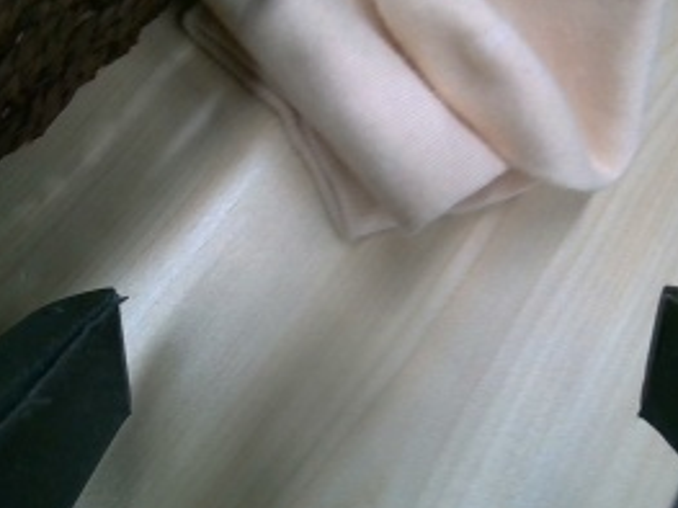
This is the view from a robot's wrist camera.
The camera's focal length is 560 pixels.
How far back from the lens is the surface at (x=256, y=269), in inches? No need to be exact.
Approximately 5 in.

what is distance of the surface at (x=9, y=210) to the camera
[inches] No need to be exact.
Approximately 5 in.

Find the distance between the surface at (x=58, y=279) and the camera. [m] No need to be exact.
Approximately 0.12 m.

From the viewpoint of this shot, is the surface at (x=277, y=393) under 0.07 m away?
No.

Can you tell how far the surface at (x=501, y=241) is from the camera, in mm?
Approximately 151 mm.

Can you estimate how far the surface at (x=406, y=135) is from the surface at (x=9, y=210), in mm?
Approximately 88 mm.

